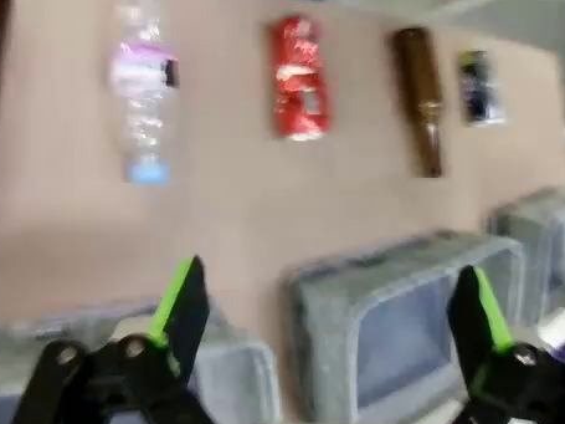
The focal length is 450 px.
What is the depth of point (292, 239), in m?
0.47
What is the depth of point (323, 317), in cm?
40.1
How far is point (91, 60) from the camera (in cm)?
37.9
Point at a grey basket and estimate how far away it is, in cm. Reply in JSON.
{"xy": [554, 225], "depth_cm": 56.2}
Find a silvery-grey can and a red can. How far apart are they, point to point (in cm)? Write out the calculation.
Silvery-grey can: pixel (476, 86), depth ≈ 62.4 cm
Red can: pixel (299, 95), depth ≈ 44.3 cm
Gap in the image plane ≈ 26.4 cm
Depth gap = 62.4 - 44.3 = 18.1 cm
Distance = √(gap in the image plane² + depth gap²) = √(26.4² + 18.1²) = 32.0 cm
